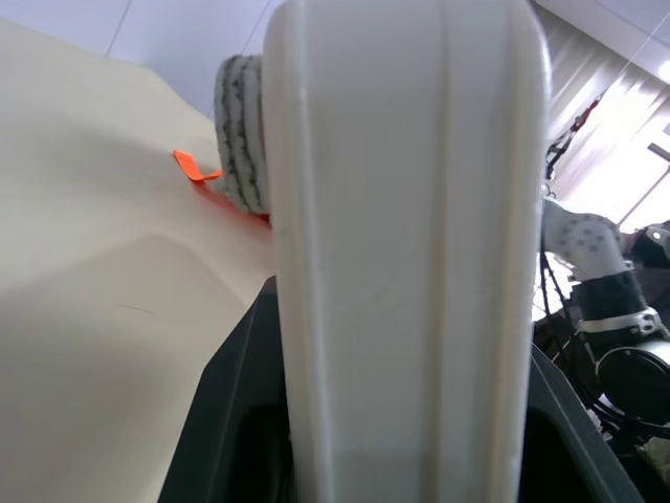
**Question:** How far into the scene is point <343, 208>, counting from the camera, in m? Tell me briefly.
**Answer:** 0.056m, roughly.

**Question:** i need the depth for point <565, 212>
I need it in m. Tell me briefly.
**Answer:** Approximately 0.391m.

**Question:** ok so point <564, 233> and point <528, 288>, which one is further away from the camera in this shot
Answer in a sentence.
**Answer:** I'd go with point <564, 233>.

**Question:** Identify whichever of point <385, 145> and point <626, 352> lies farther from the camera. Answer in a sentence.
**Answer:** It would be point <626, 352>.

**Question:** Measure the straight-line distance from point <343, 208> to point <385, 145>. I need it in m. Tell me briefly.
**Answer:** Roughly 0.010m.

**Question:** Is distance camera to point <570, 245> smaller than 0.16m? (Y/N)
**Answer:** N

